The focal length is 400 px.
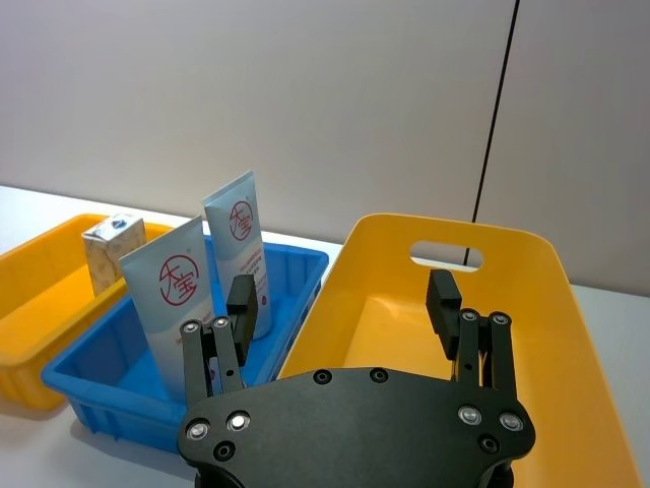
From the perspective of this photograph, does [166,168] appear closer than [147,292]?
No

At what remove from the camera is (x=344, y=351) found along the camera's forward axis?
385 mm

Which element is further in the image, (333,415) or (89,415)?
(89,415)

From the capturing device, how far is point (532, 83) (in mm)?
398

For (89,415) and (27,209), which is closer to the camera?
(89,415)

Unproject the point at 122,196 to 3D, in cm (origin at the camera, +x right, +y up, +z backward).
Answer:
(-34.8, 7.6, -67.7)

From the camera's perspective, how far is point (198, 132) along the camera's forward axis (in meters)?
0.564

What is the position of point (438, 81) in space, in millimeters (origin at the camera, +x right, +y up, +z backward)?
(119, 171, -426)

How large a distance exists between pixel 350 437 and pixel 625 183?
458 mm

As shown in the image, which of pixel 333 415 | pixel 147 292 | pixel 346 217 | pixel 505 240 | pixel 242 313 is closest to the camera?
pixel 333 415

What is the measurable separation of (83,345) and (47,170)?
1.670 feet

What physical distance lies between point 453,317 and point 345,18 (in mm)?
380

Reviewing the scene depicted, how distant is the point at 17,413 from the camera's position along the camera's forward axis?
0.351 metres

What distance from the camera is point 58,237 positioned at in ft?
1.644

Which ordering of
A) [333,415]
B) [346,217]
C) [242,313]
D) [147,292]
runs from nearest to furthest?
1. [333,415]
2. [242,313]
3. [147,292]
4. [346,217]

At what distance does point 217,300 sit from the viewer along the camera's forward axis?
0.474 meters

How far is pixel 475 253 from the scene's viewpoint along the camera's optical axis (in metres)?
0.524

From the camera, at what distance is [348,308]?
1.305 ft

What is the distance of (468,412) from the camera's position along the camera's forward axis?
0.110m

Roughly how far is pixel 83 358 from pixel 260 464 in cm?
30.6

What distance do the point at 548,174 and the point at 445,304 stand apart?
0.356m

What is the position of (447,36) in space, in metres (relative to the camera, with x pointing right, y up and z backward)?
(0.122, 0.208, -0.402)

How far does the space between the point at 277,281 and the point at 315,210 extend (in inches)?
5.25
